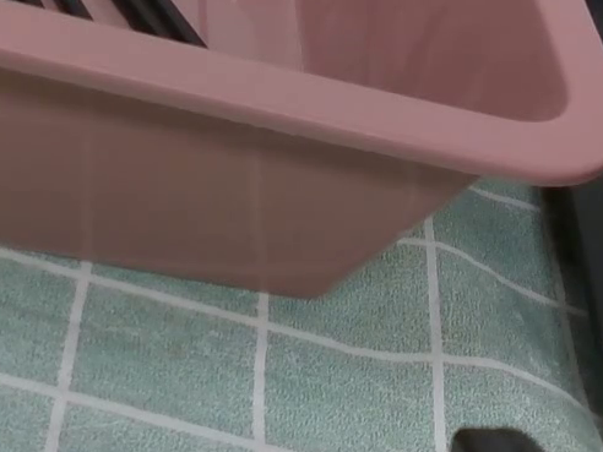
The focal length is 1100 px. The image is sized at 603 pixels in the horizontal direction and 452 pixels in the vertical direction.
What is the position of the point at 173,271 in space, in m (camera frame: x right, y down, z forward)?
(-0.032, 0.011, 0.273)

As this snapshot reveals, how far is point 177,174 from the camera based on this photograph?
0.755ft

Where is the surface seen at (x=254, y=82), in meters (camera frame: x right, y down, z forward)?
(-0.009, -0.026, 0.199)

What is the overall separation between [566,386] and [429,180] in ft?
0.329

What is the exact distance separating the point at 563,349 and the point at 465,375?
36 mm

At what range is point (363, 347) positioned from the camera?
28.5 centimetres

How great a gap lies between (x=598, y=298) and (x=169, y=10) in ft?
0.492

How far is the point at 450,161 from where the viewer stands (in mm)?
209

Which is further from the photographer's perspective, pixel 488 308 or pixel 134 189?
pixel 488 308

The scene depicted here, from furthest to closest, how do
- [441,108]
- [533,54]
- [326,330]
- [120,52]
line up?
1. [326,330]
2. [533,54]
3. [441,108]
4. [120,52]

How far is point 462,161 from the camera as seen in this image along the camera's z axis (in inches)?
8.25

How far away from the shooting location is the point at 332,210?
24.4cm

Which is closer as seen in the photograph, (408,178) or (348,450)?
(408,178)

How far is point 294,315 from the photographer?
0.930 feet

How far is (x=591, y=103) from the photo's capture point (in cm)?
23.6

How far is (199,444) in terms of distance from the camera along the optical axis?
0.246 metres

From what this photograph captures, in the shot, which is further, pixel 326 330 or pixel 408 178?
pixel 326 330

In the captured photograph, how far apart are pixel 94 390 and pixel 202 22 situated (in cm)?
15.1

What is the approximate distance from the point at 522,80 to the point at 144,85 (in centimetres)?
9.9

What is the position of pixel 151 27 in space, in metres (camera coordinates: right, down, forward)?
(-0.045, -0.060, 0.331)

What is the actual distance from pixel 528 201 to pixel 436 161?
15.2cm

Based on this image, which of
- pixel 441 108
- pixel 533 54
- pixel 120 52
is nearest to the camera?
pixel 120 52

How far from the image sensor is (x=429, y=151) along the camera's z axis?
20.7cm
